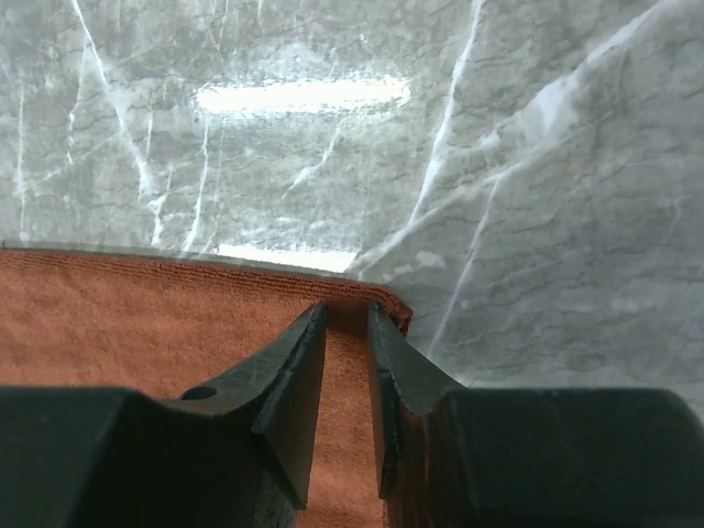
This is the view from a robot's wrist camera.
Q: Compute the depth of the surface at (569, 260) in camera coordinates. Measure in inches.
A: Looks like 5.0 in.
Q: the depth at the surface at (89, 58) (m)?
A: About 0.153 m from the camera.
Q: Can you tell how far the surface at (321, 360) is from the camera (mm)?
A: That's 153 mm.
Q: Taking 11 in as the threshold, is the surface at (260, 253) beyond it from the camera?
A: no
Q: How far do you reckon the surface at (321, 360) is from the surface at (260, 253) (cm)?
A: Looks like 4.5 cm.
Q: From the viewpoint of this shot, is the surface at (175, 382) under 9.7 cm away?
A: no
